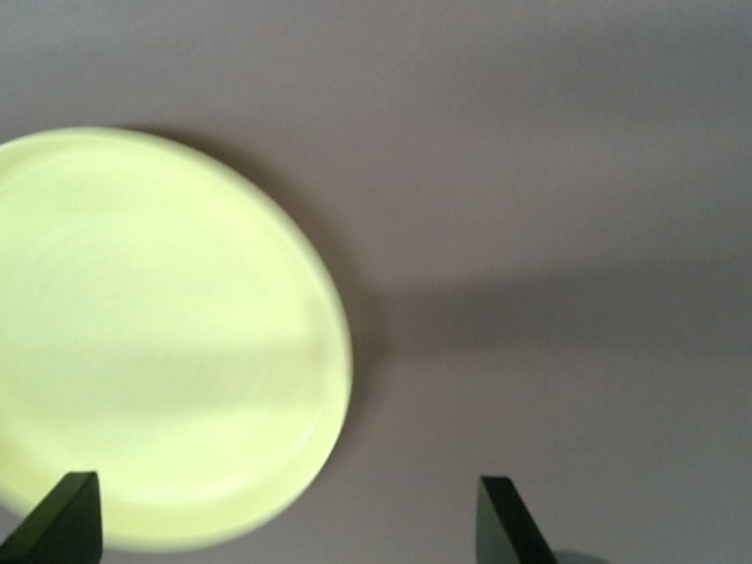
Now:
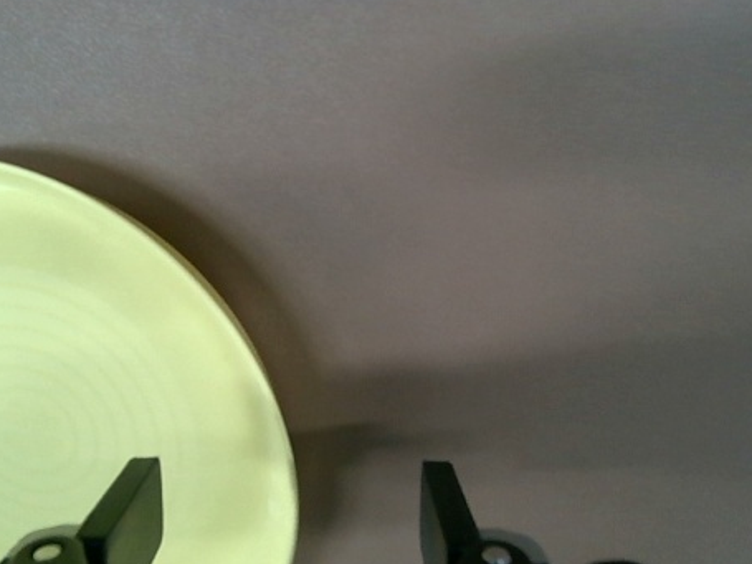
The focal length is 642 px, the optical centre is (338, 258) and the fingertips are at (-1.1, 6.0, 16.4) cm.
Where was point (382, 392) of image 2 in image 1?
[415, 302]
